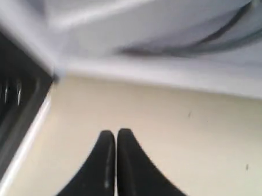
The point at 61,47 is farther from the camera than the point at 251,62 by 0.075 m.
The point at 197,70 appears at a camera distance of 0.252 m.
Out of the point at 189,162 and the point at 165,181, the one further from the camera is the point at 189,162.
